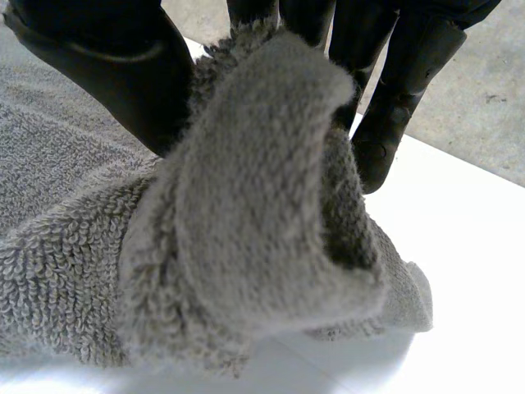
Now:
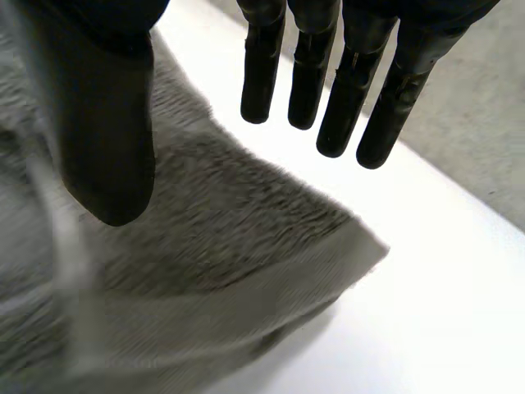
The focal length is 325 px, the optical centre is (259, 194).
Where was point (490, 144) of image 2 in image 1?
[439, 101]
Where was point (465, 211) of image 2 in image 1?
[432, 160]
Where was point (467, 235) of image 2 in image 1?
[438, 177]
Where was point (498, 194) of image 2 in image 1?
[456, 142]
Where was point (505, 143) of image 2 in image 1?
[451, 98]
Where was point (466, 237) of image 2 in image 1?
[438, 179]
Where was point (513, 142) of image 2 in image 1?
[457, 96]
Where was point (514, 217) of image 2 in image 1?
[473, 158]
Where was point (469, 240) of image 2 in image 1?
[441, 180]
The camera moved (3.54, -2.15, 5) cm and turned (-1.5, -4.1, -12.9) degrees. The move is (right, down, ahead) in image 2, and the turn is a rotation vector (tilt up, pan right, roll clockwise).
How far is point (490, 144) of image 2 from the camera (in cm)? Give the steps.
In image 1: (439, 101)
Lens distortion: small
Without the rotation = (439, 101) rotated by (1.5, 4.1, 12.9) degrees = (490, 135)
Disparity in y = 135 − 144 = -9 px, too small to triangulate
Estimated depth ≈ 47.1 cm
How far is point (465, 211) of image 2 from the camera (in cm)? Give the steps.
In image 1: (432, 160)
Lens distortion: small
Without the rotation = (432, 160) rotated by (1.5, 4.1, 12.9) degrees = (468, 194)
Disparity in y = 194 − 211 = -17 px
Pixels from centre = 194 − 194 = 0 px
Depth = (focal length × move down − pixels from centre × move ahead) ÷ disparity = (325 × (-2.15) − 0 × 5) ÷ (-17) = (-698.75 − 0) ÷ (-17) = -698.75 ÷ (-17) = 41.1 cm
